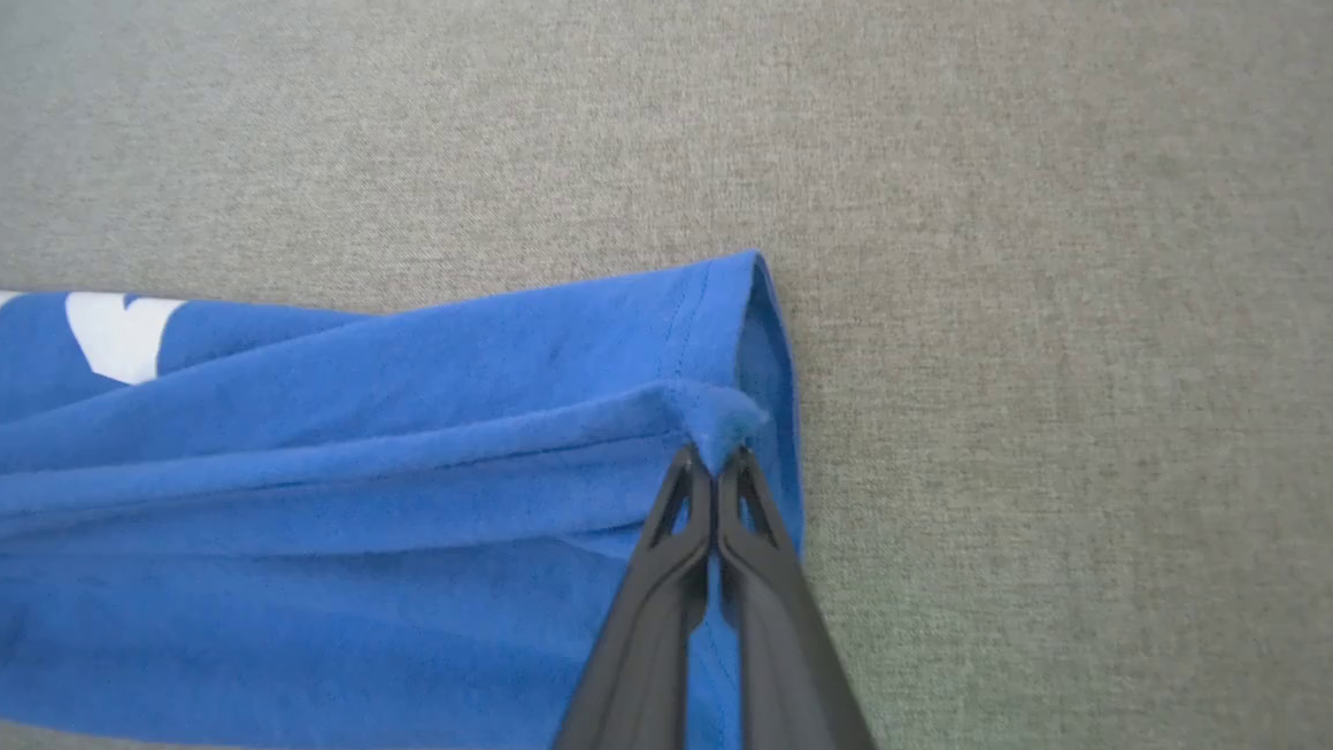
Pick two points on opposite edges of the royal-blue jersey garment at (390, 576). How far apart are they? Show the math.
Actual size ≈ 10.7 cm
Endpoints: (378, 317), (399, 747)
Size in the image = √((399 − 378)² + (747 − 317)²) = 431 px
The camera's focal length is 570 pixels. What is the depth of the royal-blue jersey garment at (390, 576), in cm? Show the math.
Depth = focal length × actual size / size in the image = 570 × 10.7 / 431 = 14.2 cm
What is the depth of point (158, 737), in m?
0.14
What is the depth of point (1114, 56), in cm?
17.6
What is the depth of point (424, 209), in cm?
17.6
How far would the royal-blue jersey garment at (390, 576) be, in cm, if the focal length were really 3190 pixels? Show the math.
Depth = focal length × actual size / size in the image = 3190 × 10.7 / 431 = 79.2 cm
